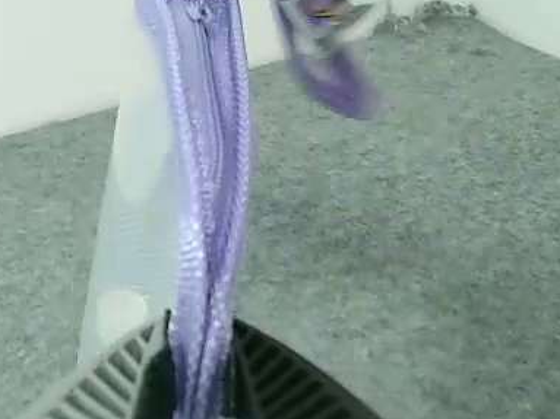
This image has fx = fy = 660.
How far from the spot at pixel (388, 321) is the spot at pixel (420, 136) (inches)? Roughly 8.7 inches in a straight line.
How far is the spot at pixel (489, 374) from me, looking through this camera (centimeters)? I'd estimate 35.4 centimeters.
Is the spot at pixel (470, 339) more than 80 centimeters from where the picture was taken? no
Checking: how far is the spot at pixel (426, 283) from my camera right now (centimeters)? I'd estimate 40.7 centimeters.
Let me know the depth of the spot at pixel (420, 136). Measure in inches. It's about 21.8 inches away.
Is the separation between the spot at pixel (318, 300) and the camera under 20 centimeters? no
